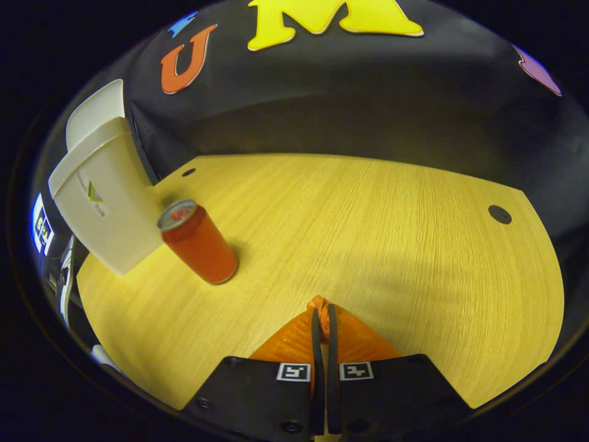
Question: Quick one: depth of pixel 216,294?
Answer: 21.8 cm

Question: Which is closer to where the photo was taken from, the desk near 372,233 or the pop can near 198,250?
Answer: the pop can

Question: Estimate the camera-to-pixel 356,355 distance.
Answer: 7.5 cm

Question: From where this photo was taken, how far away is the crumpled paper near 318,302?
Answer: 15.4 cm

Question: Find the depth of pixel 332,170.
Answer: 39.1 cm

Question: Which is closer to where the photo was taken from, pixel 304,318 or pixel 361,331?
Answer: pixel 361,331

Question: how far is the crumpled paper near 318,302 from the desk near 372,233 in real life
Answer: 13.6 cm

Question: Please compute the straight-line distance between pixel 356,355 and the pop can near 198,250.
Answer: 17.7 cm

